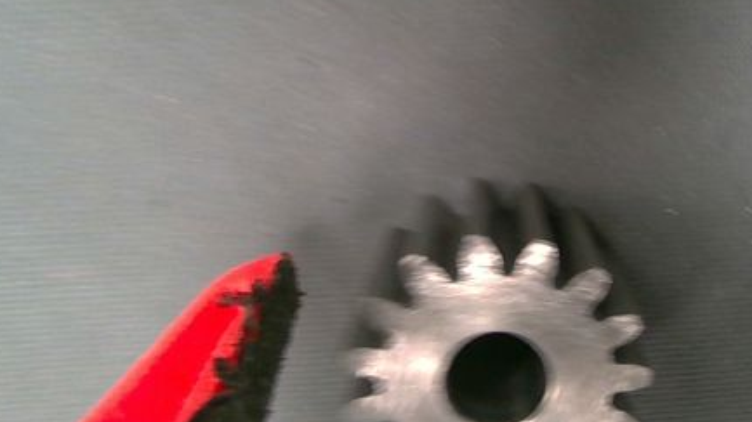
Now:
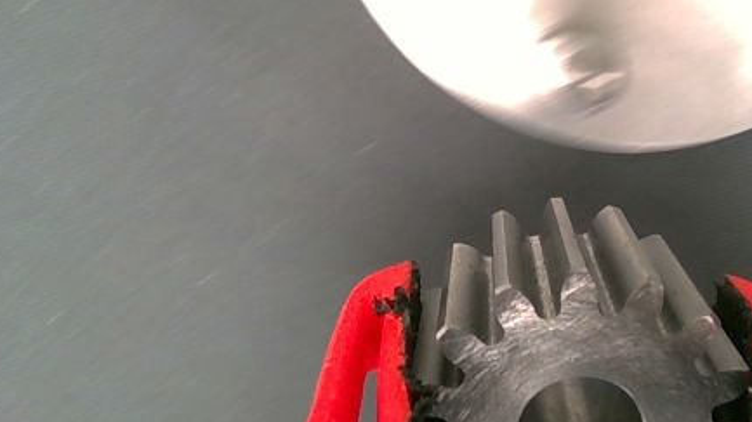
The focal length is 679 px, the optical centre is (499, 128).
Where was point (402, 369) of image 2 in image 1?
on the gripper
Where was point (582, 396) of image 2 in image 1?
moved
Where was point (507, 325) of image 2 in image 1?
moved
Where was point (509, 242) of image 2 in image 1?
on the gripper
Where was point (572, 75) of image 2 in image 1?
out of view
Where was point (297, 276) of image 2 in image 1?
out of view
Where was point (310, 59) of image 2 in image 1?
out of view
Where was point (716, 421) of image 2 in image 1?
on the gripper
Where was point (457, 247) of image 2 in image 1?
on the gripper
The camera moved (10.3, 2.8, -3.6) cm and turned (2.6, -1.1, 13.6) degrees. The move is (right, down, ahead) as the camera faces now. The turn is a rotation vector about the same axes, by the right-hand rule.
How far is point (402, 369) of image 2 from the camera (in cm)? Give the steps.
Match in image 1: it moves with the camera, so can't triangulate
Depth by eye ≈ 7.6 cm
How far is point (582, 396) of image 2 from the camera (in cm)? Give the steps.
Match in image 1: it moved, so can't triangulate
Depth by eye ≈ 8.4 cm
